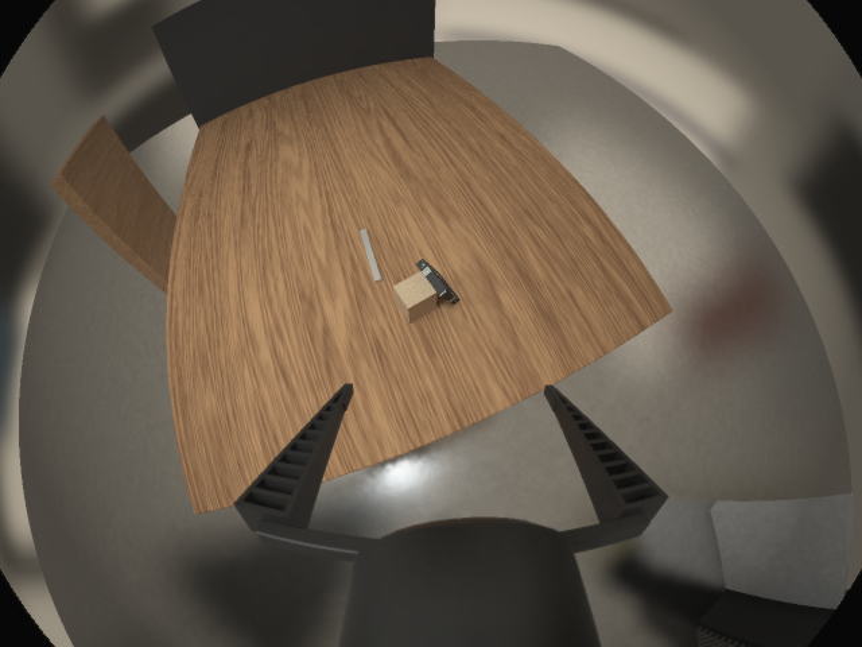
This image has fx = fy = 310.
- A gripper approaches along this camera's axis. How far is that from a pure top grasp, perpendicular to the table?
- 23 deg
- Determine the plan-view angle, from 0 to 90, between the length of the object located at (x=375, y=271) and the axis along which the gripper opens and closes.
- 70 deg
